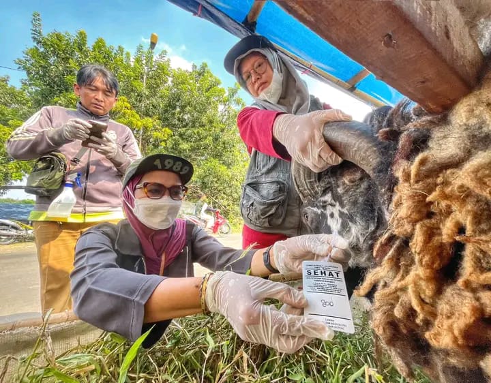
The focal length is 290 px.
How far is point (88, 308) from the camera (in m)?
0.858
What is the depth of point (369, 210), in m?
0.700
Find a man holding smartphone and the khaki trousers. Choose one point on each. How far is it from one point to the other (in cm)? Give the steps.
Man holding smartphone: pixel (90, 169), depth ≈ 151.0 cm
Khaki trousers: pixel (57, 260), depth ≈ 142.6 cm
Offset in the image plane ≈ 47.7 cm
Depth offset = 151.0 − 142.6 = 8.4 cm
Distance = √(offset in the image plane² + depth offset²) = √(47.7² + 8.4²) = 48.4 cm
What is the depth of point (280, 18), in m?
1.399
